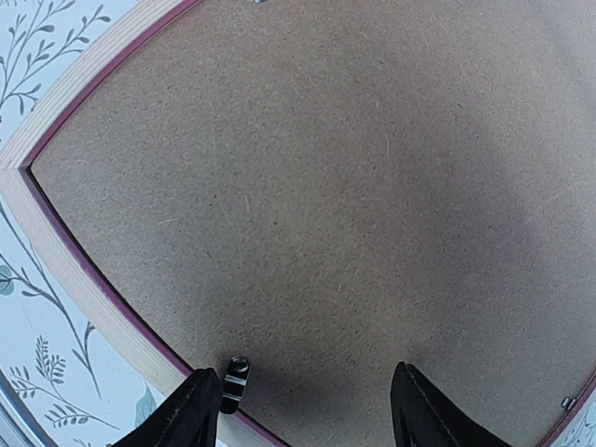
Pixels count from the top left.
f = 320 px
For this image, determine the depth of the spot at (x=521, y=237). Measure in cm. 11.6 cm
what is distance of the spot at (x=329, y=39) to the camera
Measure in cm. 10.4 cm
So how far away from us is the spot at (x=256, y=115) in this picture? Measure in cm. 10.2 cm
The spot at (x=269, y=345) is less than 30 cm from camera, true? Yes
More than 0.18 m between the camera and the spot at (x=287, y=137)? No
